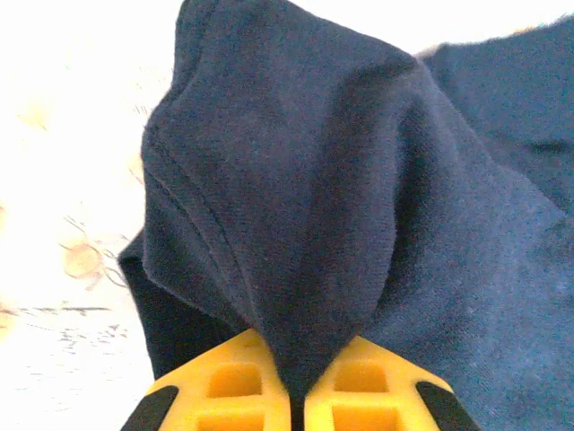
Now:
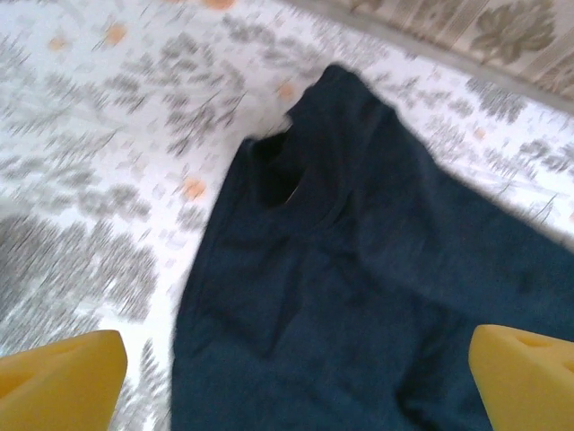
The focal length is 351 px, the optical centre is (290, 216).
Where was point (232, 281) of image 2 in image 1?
out of view
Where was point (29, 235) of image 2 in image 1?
out of view
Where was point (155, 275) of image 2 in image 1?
out of view
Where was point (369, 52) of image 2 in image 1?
out of view
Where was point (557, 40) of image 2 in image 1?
out of view
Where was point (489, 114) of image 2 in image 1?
out of view
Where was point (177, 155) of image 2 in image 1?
out of view
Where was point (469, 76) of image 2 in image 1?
out of view
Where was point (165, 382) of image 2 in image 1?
out of view
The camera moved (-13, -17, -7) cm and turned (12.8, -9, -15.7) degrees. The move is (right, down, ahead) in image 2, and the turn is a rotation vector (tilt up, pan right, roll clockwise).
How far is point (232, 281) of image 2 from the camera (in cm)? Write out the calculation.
In image 1: out of view, so can't triangulate
Estimated depth ≈ 22.9 cm
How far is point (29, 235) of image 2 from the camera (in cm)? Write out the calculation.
In image 1: out of view, so can't triangulate
Estimated depth ≈ 22.0 cm
